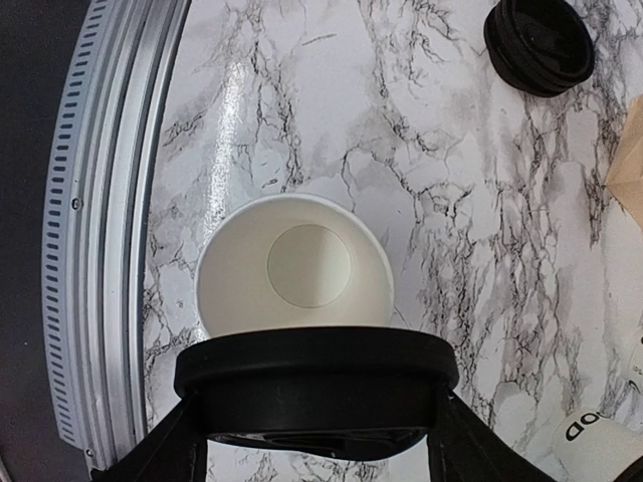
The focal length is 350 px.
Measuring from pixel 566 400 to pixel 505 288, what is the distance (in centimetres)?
14.6

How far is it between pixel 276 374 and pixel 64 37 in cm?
40.7

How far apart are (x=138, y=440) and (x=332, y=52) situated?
1.311 feet

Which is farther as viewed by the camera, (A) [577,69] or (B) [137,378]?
(B) [137,378]

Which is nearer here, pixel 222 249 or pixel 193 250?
pixel 222 249

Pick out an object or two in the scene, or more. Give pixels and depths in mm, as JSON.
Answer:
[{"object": "loose black lid", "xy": [313, 387], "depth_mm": 68}, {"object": "open empty cup", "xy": [294, 266], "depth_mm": 252}]

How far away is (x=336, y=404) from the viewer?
2.67 inches

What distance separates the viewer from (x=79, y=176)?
267 mm

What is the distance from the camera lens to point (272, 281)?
0.831 feet

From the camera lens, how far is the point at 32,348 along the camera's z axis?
0.28 metres

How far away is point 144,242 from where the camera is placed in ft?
0.87

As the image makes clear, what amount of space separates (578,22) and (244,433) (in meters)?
0.34

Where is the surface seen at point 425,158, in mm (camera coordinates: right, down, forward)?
(84, -60, 246)

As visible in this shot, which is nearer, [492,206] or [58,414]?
[492,206]

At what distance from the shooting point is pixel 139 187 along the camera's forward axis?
0.26m

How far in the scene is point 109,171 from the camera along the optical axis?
265mm

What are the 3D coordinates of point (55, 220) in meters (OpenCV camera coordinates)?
(-0.249, -0.018, 0.271)

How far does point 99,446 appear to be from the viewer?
0.28 m
